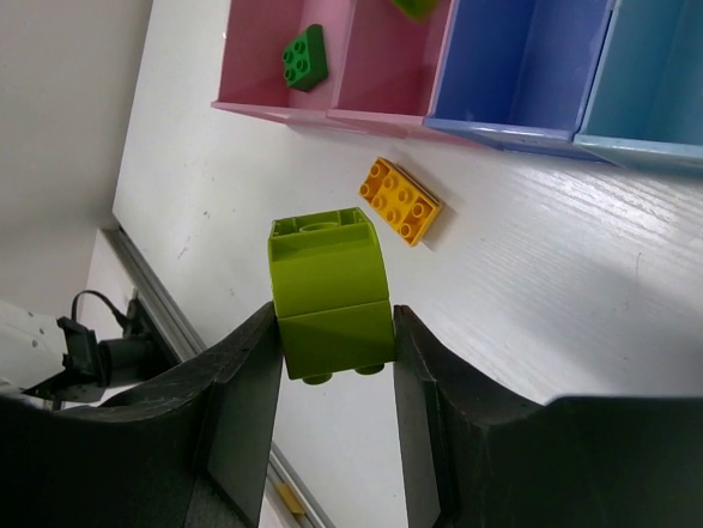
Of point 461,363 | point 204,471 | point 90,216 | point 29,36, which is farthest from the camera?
point 90,216

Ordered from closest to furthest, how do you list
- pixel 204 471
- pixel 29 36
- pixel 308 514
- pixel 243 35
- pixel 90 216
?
pixel 204 471
pixel 243 35
pixel 308 514
pixel 29 36
pixel 90 216

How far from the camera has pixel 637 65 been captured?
193 mm

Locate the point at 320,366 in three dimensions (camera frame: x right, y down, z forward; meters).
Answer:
(-0.009, 0.029, 0.133)

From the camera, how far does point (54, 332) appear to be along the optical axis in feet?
1.721

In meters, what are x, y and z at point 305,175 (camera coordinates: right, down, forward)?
(-0.040, -0.078, 0.412)

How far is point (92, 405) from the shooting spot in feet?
1.866

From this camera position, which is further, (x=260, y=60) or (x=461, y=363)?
(x=260, y=60)

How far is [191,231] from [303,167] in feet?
0.724

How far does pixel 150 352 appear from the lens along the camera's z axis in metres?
0.611

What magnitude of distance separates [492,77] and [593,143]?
0.327 feet

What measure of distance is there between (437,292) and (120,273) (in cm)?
57.8

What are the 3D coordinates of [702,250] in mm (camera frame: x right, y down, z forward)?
(159, -6, 209)

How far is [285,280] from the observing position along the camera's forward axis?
12.8 cm

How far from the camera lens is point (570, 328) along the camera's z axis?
0.825 ft

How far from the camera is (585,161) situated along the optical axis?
246mm

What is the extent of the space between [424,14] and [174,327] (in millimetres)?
466

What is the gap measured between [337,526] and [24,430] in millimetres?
398

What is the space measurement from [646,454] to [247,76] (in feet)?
1.360

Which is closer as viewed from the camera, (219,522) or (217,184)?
(219,522)

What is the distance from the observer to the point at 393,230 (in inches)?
13.43

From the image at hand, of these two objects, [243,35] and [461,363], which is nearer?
[461,363]

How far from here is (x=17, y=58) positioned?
2.008 feet
